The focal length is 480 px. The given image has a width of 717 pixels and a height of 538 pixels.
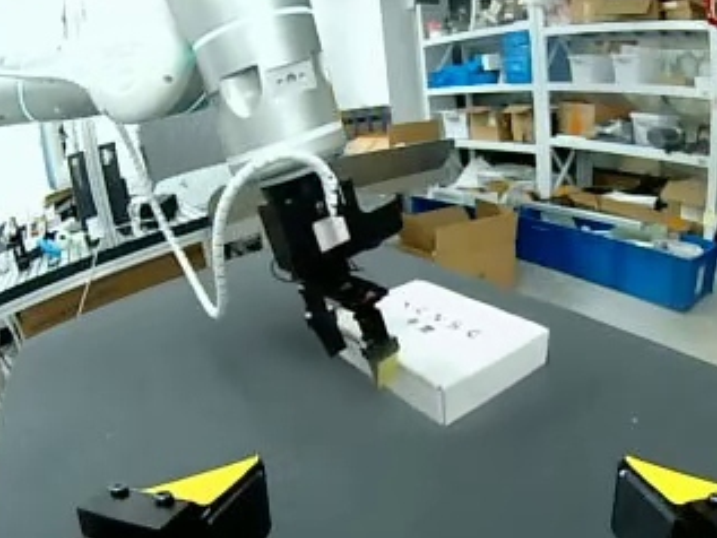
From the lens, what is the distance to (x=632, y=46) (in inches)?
86.63

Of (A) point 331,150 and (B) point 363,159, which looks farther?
(B) point 363,159

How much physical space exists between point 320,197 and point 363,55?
3845mm

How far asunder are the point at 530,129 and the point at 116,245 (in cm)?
267.8

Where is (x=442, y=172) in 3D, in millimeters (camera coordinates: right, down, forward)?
(454, -539, 2594)

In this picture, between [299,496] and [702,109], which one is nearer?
[299,496]

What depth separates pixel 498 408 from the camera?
0.390m

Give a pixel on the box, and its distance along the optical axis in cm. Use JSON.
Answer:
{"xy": [464, 349], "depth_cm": 42.4}

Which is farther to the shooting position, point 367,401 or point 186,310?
point 186,310

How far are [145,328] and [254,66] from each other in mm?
494

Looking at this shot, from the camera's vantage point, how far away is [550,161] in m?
2.885

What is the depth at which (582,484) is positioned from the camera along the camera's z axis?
11.22 inches

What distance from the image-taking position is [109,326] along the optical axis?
708 millimetres

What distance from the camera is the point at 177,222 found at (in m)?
1.513

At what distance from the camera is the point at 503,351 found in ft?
1.349

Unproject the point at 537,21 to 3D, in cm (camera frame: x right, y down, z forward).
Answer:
(107.8, -164.0, 264.5)

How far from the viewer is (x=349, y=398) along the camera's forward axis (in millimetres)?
442

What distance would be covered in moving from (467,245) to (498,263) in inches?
8.94
